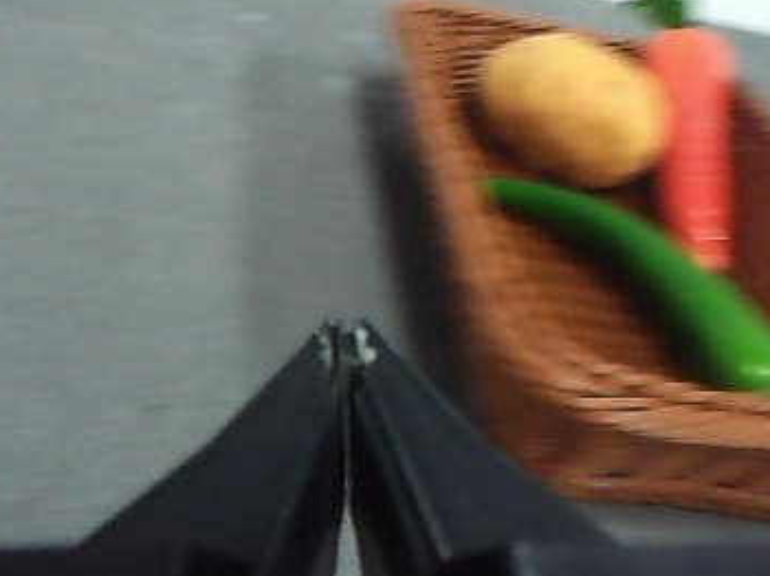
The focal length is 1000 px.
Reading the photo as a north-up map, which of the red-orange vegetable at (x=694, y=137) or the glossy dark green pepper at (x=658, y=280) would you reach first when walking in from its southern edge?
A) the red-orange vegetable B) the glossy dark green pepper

B

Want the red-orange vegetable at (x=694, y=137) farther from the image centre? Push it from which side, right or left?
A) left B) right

A

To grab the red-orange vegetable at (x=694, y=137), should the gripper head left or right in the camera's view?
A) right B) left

A

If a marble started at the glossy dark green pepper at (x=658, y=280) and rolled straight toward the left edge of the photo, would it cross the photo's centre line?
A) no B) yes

B

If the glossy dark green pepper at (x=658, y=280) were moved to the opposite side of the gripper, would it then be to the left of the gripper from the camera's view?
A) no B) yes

B

